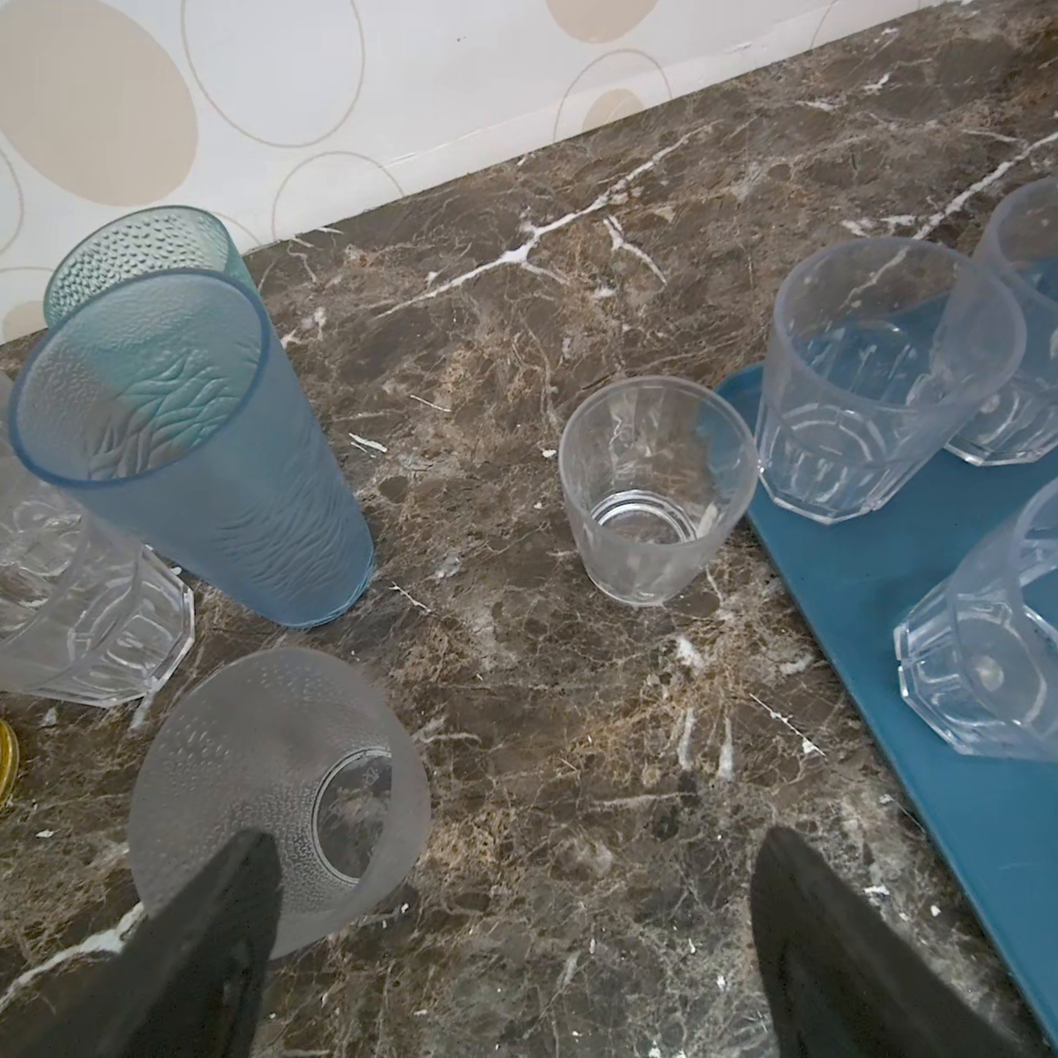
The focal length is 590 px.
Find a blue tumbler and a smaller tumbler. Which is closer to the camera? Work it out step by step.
Blue tumbler: at (157, 416), depth ~ 24.2 cm
Smaller tumbler: at (644, 482), depth ~ 30.1 cm
Comparison: 24.2 < 30.1
Closer to the camera: blue tumbler
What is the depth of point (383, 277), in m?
0.399
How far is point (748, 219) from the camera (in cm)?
39.0
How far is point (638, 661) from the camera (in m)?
0.270
